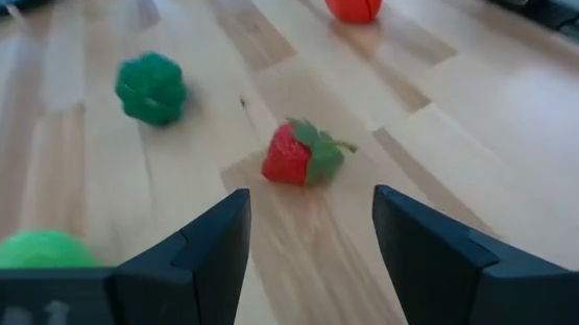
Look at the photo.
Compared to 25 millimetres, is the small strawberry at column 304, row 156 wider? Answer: yes
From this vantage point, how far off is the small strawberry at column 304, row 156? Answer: Close to 17 centimetres.
